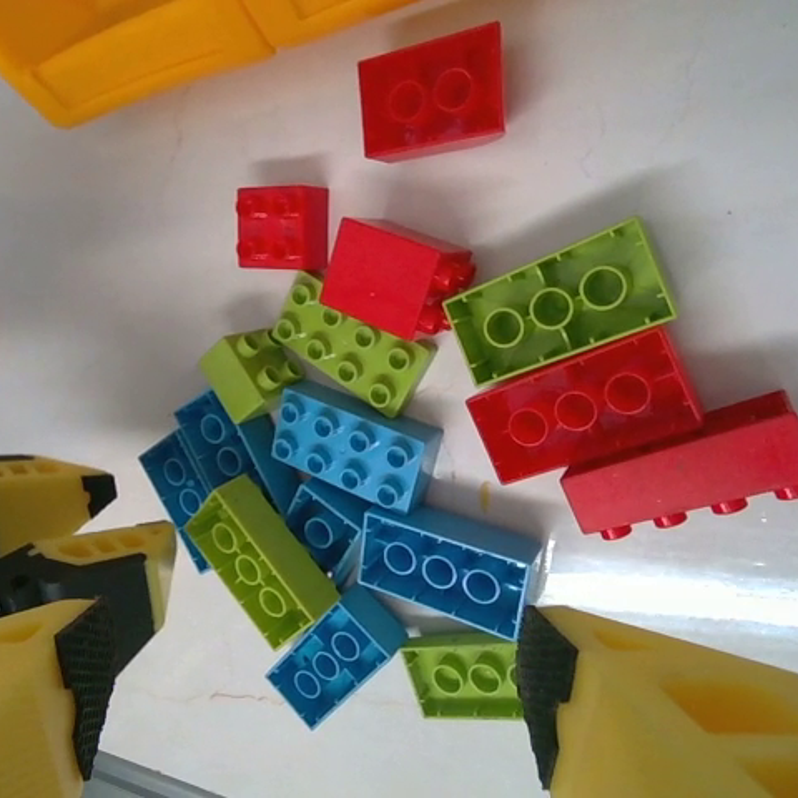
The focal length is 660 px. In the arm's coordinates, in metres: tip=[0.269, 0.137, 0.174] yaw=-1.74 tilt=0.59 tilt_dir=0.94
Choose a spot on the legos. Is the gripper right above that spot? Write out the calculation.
Legos: at (358, 446)
Spot straight below the gripper: (540, 422)
Error right in the picture ~ -0.067 m
Error up in the picture ~ -0.020 m
Picture right, in the arm's axes = (cos(yaw), sin(yaw)) = (cos(-1.74), sin(-1.74)) = (-0.168, -0.986)
Picture up, in the arm's axes = (-sin(yaw), cos(yaw)) = (0.986, -0.168)
Move = error right * picture right + error up * picture up = -0.067 * (-0.168, -0.986) + (-0.020) * (0.986, -0.168) = (-0.008, 0.069) m
New position = tip + move = (0.269, 0.137) + (-0.008, 0.069) = (0.261, 0.206) m
Length of the move = sqrt((-0.008)**2 + 0.069**2) = 0.069 m
Lined up (within 0.02 m)? 0.069 >= 0.02, so no
